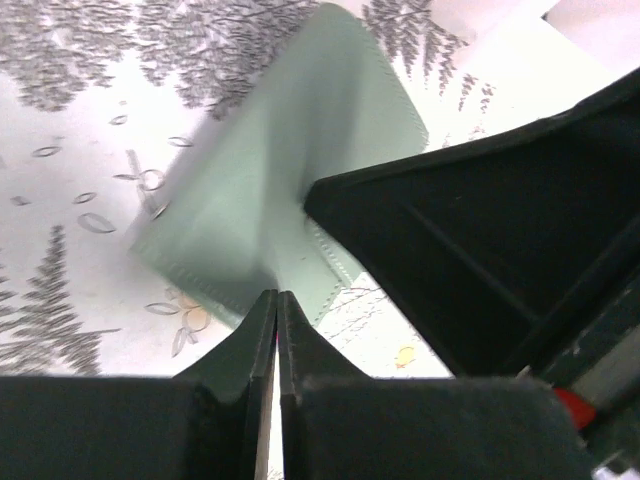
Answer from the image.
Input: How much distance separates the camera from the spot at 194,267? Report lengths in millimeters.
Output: roughly 132 millimeters
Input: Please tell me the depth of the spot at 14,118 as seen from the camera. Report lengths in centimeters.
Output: roughly 10.2 centimeters
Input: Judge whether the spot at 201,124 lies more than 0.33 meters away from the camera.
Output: no
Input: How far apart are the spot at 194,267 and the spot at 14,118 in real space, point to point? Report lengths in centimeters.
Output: roughly 6.2 centimeters
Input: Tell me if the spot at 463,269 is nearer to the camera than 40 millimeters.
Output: no
